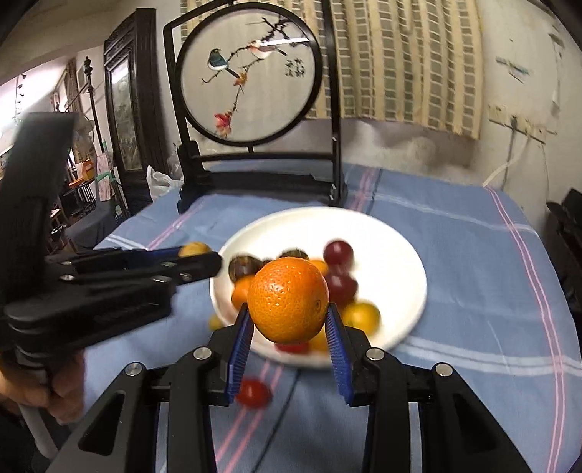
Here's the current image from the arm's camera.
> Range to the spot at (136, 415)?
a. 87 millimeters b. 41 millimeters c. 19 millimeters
b
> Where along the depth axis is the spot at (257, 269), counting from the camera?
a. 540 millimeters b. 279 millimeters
b
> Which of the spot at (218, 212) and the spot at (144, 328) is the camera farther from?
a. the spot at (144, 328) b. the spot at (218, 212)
b
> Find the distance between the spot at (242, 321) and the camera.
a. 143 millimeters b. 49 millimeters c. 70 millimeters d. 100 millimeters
d
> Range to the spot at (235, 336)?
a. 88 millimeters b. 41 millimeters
a
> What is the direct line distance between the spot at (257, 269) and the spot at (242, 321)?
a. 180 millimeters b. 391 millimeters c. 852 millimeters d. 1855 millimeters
a
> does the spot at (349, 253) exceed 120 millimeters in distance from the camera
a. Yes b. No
a
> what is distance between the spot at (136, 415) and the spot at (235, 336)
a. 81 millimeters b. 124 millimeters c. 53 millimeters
c
